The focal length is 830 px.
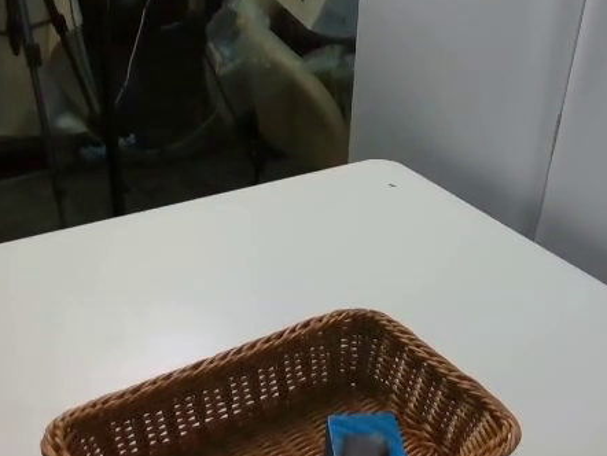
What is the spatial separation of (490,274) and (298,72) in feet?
4.048

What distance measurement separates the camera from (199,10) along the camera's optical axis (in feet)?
9.420

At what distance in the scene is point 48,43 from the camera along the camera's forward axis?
7.998ft

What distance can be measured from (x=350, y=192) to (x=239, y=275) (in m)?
0.247

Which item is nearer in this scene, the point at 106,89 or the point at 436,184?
the point at 436,184

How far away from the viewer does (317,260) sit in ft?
2.959

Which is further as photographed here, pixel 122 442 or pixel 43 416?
pixel 43 416

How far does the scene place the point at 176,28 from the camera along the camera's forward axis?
287.8 centimetres

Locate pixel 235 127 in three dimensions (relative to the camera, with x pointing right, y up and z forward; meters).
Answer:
(-0.182, 0.270, 2.265)

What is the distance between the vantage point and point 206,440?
63.2cm

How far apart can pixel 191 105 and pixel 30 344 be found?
2.355 m

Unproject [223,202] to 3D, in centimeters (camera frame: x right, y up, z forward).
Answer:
(-9.7, 3.0, 101.0)

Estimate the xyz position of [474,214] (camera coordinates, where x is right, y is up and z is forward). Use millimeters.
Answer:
(209, 16, 1022)

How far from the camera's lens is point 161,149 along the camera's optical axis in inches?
116.24

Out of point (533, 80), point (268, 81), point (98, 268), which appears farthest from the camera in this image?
point (268, 81)

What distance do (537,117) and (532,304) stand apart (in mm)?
251

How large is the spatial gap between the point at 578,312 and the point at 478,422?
279mm

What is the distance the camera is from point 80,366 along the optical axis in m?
0.719

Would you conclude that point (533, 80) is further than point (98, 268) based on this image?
Yes

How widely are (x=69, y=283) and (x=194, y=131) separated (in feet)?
7.322

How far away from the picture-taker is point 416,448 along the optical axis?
64.4cm

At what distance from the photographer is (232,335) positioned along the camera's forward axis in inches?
30.29

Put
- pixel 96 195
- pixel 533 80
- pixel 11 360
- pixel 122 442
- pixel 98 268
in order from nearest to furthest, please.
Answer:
pixel 122 442
pixel 11 360
pixel 98 268
pixel 533 80
pixel 96 195
